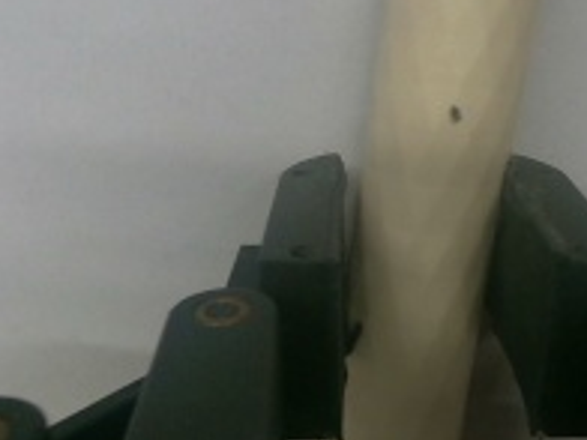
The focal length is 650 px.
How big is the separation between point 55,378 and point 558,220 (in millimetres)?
87

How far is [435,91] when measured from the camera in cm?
8.2

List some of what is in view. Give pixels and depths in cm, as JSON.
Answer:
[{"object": "red-tipped cream handle", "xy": [450, 157], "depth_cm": 8.3}]

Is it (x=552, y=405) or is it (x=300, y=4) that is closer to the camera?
(x=552, y=405)

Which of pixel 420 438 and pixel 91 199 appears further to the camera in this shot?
pixel 91 199

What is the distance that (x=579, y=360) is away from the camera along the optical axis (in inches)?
2.84

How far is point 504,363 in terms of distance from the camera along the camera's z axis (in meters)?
0.100

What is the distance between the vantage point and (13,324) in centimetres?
11.7

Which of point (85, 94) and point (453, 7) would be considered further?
point (85, 94)

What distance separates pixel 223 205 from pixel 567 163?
0.058 m

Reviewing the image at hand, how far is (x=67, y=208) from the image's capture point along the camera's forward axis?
11.5 centimetres

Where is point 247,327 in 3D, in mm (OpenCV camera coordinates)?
(-5, 11, 70)

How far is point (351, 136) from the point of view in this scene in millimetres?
109

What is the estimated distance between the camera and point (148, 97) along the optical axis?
11.3 cm

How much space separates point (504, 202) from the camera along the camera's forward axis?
86 millimetres

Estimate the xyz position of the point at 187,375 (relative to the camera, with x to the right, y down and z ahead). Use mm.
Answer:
(-10, 15, 63)

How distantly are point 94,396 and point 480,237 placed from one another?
0.071 meters
